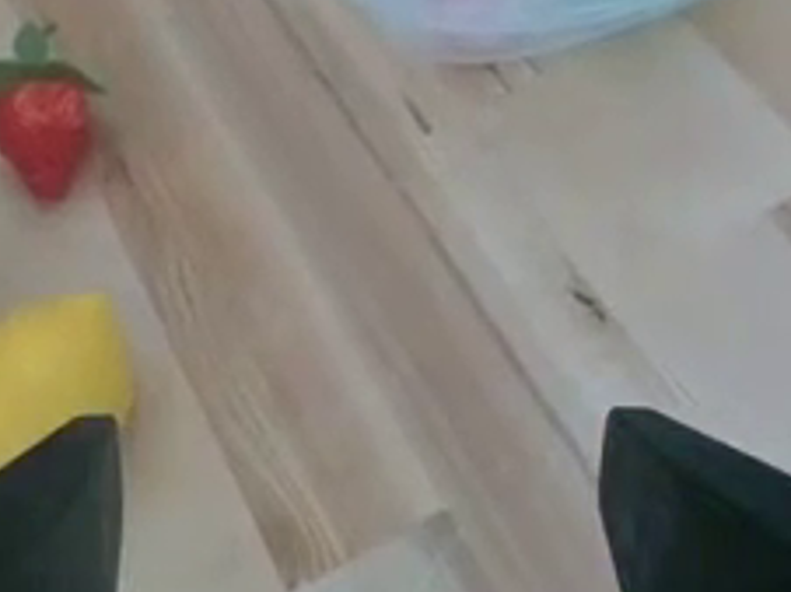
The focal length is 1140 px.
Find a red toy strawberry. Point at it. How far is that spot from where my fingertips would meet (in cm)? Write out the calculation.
Where the fingertips would meet: pixel (367, 454), depth: about 10.9 cm
Red toy strawberry: pixel (36, 92), depth: about 33.6 cm
Forward = object depth - fingertip depth = 33.6 - 10.9 = 22.7 cm
Right of the fingertips: about -7.5 cm
Down from the fingertips: about -6.8 cm
Distance = sqrt(forward^2 + right^2 + down^2) = sqrt(22.7^2 + (-7.5)^2 + (-6.8)^2) = 24.9 cm
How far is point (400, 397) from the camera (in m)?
0.295
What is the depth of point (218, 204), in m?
0.337
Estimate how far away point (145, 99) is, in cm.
36.3
